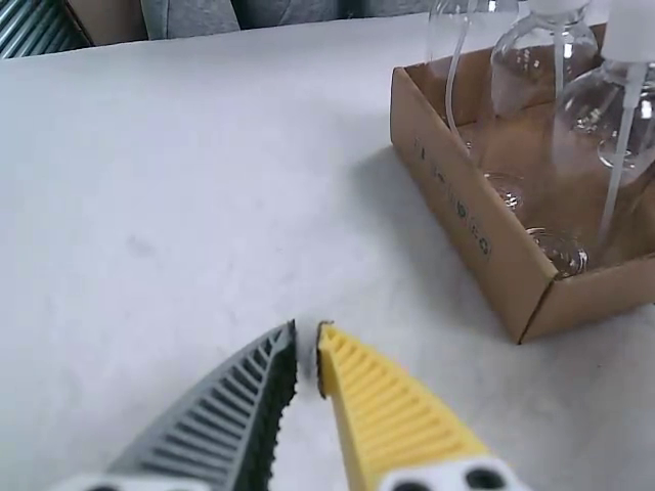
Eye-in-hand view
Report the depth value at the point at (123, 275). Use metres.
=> About 0.243 m.
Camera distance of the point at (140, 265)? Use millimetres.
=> About 247 mm.
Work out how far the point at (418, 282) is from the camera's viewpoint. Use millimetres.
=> About 227 mm.
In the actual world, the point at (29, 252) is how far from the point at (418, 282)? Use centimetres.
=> About 21.4 cm.
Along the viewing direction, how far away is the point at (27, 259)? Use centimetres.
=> About 25.5 cm.
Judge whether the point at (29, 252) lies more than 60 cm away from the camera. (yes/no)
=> No.
